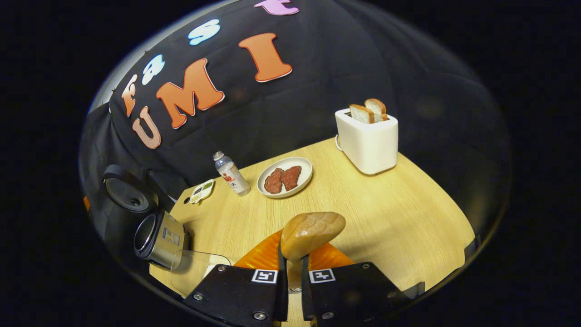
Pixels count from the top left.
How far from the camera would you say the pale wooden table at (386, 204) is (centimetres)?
about 27.3 cm
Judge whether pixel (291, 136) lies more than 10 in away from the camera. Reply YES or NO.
YES
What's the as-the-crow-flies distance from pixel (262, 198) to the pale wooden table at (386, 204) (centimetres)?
about 36.8 cm
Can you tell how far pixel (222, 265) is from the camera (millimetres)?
about 62 mm
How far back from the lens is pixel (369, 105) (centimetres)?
about 32.4 cm
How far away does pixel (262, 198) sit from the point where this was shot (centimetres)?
about 46.3 cm
